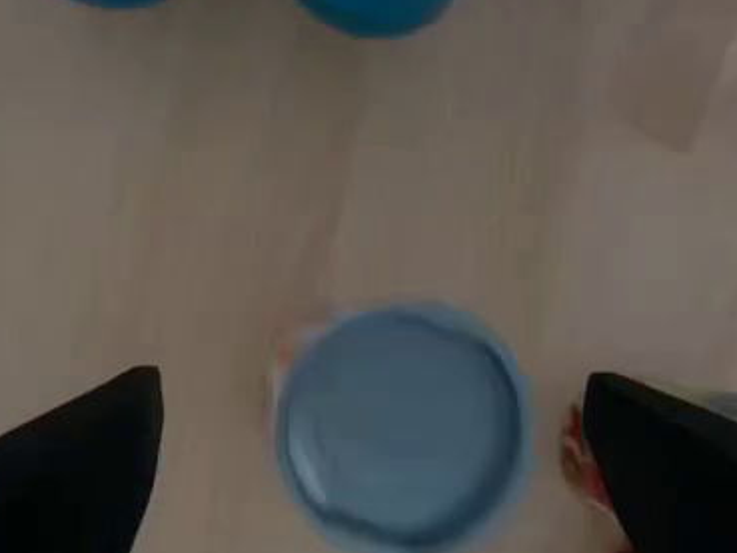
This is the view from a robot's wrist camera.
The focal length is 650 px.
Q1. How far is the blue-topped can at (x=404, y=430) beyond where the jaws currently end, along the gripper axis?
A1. approx. 1.6 inches

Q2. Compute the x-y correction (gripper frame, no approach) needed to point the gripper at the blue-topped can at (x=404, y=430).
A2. 0.3 inches to the right / 1.2 inches down

